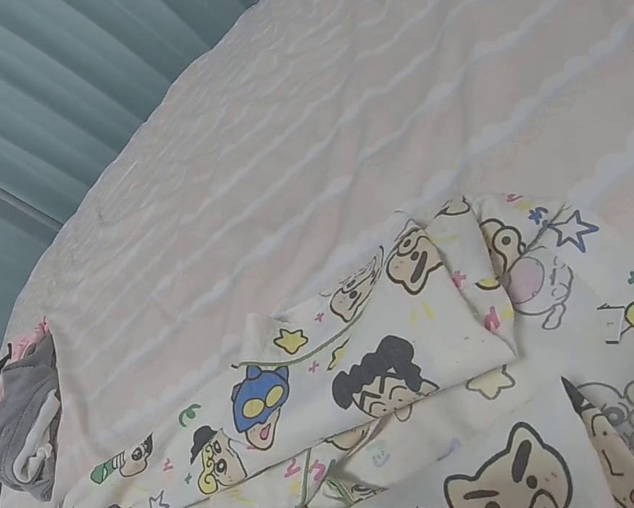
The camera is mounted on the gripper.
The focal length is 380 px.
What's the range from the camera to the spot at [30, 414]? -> 40.9 cm
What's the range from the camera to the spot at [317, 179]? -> 35.1 cm
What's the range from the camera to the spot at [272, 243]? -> 33.7 cm
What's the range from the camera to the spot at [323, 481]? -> 18.2 cm
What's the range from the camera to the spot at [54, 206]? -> 138.3 cm
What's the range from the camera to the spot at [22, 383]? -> 44.1 cm
